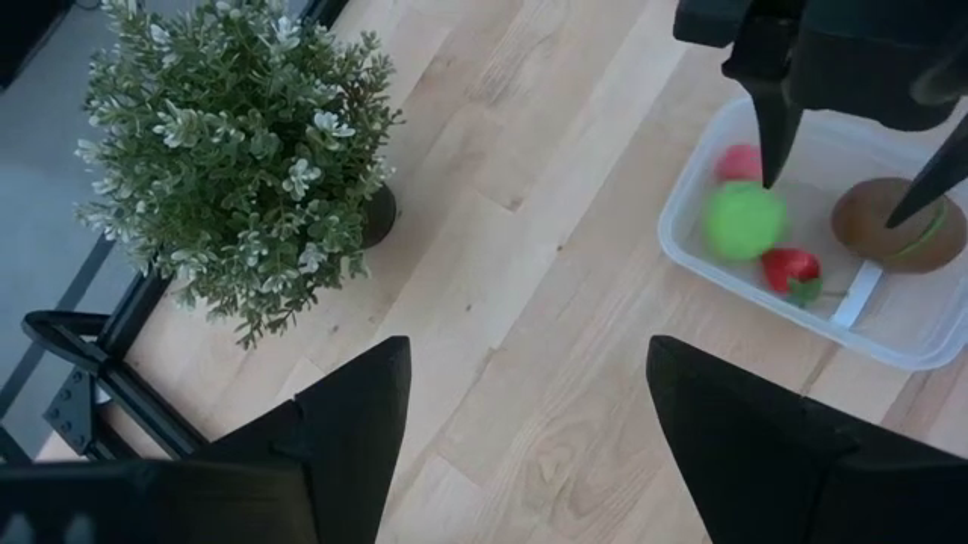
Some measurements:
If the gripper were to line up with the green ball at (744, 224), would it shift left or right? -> Right, I think.
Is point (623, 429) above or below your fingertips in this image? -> In the image, point (623, 429) is below the fingertips.
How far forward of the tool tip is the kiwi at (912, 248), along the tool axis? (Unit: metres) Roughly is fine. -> 0.17 metres forward.
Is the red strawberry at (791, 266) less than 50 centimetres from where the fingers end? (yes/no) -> yes
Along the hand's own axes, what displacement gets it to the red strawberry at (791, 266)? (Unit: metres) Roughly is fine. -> It's 0.18 metres right, 0.04 metres down and 0.20 metres forward.
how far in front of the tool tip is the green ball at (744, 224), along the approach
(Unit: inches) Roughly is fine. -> Approx. 8 inches.
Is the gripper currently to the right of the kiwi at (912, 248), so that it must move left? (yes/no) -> no
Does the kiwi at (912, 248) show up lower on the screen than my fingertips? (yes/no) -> No.
